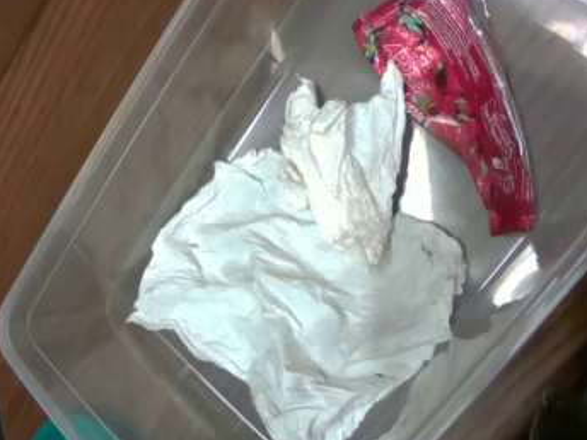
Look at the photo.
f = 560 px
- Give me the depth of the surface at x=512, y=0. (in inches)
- Estimated at 11.3 in.
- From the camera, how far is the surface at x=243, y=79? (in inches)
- Roughly 13.0 in.
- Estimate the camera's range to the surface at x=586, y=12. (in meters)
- Its depth is about 0.275 m.
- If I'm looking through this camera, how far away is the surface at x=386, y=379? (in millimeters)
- Maybe 294 mm.
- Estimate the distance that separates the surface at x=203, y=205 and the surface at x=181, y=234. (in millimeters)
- About 22 mm, straight-line.
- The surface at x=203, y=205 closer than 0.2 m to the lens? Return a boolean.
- False
